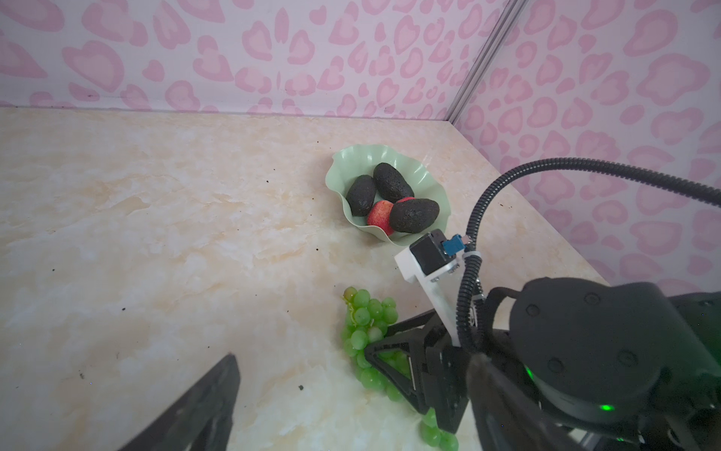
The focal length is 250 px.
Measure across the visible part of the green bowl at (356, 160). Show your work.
Physical size ~ 21.8 cm
Edge pixels: (330, 167), (447, 223)
Size in the image = sqrt((447 - 330)**2 + (223 - 167)**2) = 130 px
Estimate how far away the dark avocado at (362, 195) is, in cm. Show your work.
Physical size ~ 4.7 cm
Edge pixels: (347, 193), (374, 198)
Size in the image = sqrt((374 - 347)**2 + (198 - 193)**2) = 27 px
Distance from the camera = focal length * physical size / size in the image = 250 * 4.7 / 27 = 43.5 cm
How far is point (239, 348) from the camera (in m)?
0.283
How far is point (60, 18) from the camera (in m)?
0.371
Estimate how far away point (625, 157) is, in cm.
55.4
